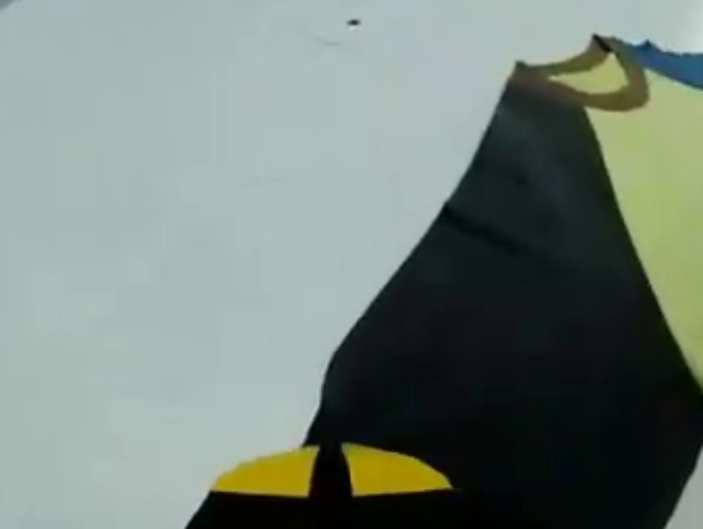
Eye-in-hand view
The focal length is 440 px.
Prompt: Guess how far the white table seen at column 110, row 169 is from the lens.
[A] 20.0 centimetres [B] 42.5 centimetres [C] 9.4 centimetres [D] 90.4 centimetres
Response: A

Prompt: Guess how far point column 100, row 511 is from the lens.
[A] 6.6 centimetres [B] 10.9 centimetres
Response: B

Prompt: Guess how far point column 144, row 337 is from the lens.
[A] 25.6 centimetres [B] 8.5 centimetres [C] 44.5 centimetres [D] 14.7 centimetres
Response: D

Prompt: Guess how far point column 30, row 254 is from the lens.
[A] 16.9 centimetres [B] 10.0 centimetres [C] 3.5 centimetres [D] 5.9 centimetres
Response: A

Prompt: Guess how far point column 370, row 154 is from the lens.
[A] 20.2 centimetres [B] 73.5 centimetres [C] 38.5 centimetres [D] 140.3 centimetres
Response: A

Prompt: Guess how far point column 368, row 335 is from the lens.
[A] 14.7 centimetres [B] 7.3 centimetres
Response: A

